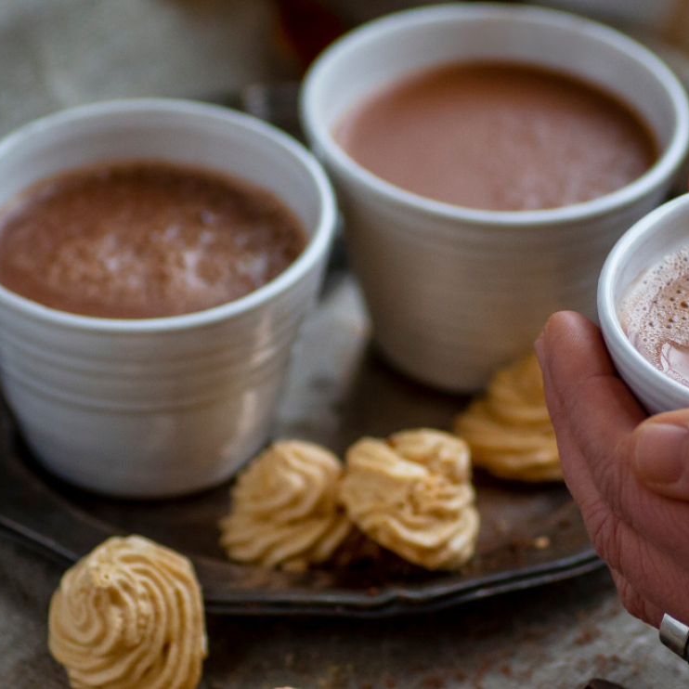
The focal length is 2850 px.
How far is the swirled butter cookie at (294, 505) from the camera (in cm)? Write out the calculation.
Opposite edges: (219, 525), (352, 525)
Physical size ≈ 3.1 cm
Size in pixels = 352 - 219 = 133 px
Distance from the camera = focal length * physical size / size in pixels = 2850 * 3.1 / 133 = 66.4 cm
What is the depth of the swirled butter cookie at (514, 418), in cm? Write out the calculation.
Opposite edges: (527, 354), (527, 482)
Physical size ≈ 3.1 cm
Size in pixels = 482 - 354 = 128 px
Distance from the camera = focal length * physical size / size in pixels = 2850 * 3.1 / 128 = 69.0 cm
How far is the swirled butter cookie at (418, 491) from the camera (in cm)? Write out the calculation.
Opposite edges: (427, 428), (428, 569)
Physical size ≈ 3.3 cm
Size in pixels = sqrt((428 - 427)^2 + (569 - 428)^2) = 141 px
Distance from the camera = focal length * physical size / size in pixels = 2850 * 3.3 / 141 = 66.7 cm
